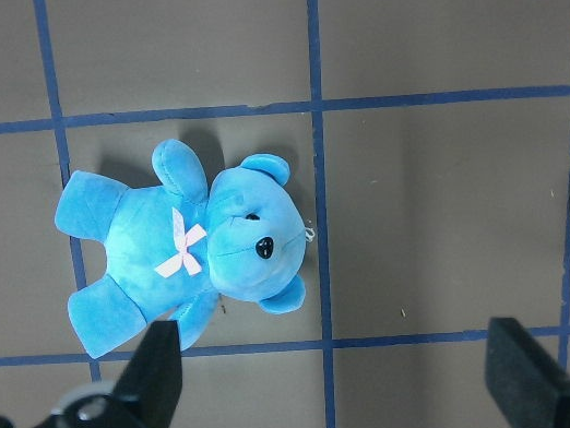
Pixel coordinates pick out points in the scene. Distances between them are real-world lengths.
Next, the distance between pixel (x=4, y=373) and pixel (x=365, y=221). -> 15.1 in
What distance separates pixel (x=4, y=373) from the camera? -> 19.7 in
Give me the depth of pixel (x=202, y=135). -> 18.3 in
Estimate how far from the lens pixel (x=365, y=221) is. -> 18.7 in
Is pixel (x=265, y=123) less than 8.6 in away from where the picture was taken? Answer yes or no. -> no
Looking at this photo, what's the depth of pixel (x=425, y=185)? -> 18.5 in
